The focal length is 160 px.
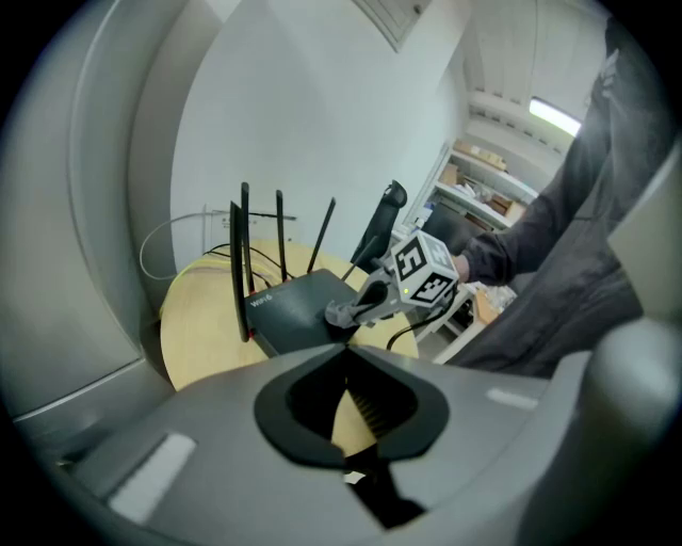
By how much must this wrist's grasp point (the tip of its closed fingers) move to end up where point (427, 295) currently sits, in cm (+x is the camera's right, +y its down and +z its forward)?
(10.9, -2.0, 9.8)

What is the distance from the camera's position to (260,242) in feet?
1.596

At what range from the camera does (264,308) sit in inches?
9.82

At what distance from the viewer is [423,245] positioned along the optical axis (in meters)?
0.197

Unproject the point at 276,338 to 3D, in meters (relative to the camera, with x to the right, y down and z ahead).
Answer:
(-0.099, 0.098, 0.217)

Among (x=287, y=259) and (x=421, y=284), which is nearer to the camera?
(x=421, y=284)

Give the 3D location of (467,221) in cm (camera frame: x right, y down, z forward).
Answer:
(119.1, -49.1, 129.5)

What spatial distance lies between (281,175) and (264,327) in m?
0.450

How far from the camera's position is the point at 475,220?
5.819 feet

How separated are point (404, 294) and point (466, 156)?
215.0cm

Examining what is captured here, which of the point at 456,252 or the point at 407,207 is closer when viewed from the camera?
the point at 456,252

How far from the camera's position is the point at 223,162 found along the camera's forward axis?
30.6 centimetres

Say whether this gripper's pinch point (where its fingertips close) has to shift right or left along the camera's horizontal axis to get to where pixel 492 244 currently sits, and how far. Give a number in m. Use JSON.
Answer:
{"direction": "right", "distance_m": 0.244}

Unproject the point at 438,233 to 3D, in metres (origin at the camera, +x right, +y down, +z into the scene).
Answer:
(0.959, -0.396, 1.473)

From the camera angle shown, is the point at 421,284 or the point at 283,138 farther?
the point at 283,138

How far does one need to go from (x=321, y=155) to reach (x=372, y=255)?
89.2cm

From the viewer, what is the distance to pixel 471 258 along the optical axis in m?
0.229

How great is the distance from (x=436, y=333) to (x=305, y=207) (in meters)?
2.174

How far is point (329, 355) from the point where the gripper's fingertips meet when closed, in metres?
0.026

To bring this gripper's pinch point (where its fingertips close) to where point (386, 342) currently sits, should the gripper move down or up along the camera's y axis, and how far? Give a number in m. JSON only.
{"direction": "down", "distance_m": 0.117}

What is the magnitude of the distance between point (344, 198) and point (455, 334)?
8.174 ft

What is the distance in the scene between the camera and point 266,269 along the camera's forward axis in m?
0.399

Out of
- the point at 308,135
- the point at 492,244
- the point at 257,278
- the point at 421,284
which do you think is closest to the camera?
the point at 421,284

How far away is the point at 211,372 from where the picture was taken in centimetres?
16.5

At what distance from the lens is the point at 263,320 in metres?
0.231

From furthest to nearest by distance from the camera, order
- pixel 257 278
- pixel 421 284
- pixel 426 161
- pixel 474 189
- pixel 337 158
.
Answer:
pixel 474 189
pixel 426 161
pixel 337 158
pixel 257 278
pixel 421 284

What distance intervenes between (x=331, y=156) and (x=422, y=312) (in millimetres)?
588
